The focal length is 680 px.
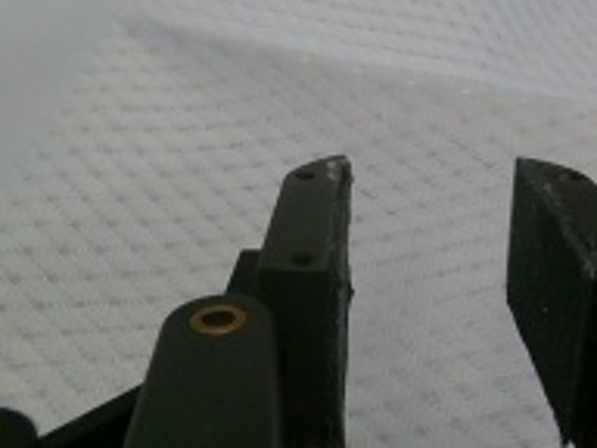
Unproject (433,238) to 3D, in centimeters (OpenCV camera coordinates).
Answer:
(3.4, 0.4, 16.9)

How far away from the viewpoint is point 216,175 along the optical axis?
0.17 m

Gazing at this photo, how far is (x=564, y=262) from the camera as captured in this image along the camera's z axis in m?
0.08

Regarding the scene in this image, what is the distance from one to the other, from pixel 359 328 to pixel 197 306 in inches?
3.29

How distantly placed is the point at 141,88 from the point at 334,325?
0.386ft

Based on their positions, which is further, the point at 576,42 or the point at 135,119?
the point at 576,42

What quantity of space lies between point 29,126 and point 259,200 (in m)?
0.06

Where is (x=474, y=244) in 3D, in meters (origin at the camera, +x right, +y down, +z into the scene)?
(0.045, 0.005, 0.169)

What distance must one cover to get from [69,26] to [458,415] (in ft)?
0.46

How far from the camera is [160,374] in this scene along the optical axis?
68mm

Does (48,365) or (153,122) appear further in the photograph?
(153,122)

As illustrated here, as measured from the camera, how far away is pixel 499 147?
0.598 ft

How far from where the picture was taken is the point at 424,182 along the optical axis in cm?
17.6

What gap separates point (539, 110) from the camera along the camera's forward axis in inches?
7.45

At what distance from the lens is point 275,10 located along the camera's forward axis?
195 mm

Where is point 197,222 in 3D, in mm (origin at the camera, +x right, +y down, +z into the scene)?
(-24, 0, 164)

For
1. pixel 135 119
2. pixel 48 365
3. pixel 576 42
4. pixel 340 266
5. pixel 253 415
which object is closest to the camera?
pixel 253 415

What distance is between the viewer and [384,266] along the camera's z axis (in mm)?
164

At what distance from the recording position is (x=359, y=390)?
0.15 m

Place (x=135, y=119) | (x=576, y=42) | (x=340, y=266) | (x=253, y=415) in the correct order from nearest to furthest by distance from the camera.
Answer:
(x=253, y=415) → (x=340, y=266) → (x=135, y=119) → (x=576, y=42)

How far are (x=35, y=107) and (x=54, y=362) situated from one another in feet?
0.21
